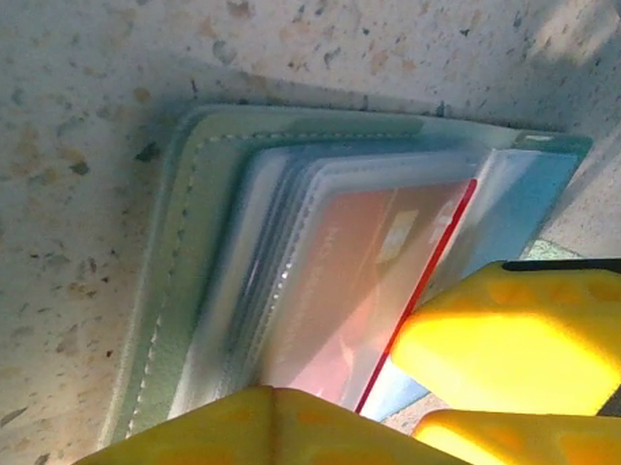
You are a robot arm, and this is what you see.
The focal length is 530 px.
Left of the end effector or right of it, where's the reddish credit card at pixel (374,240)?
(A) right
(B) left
A
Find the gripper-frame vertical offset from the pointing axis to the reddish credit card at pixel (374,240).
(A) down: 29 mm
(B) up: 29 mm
B
